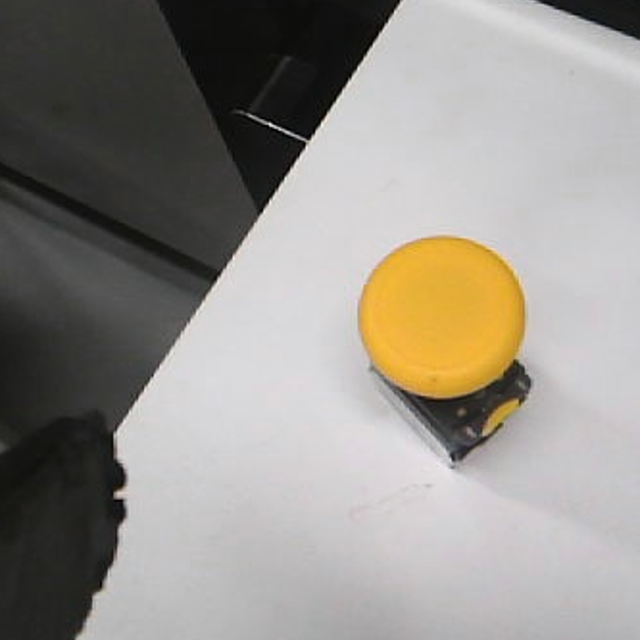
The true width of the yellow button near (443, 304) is 3.7cm.
